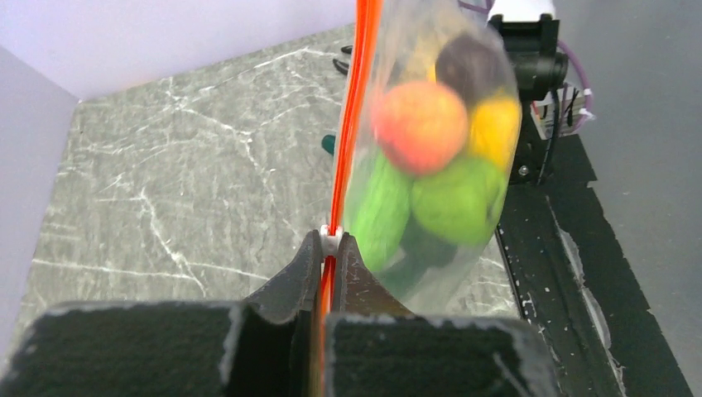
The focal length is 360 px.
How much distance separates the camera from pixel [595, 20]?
50.3 centimetres

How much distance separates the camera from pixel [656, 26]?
47.7 centimetres

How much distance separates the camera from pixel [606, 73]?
46.6 centimetres

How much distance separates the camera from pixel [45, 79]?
66.6 centimetres

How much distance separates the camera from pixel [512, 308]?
38.6 centimetres

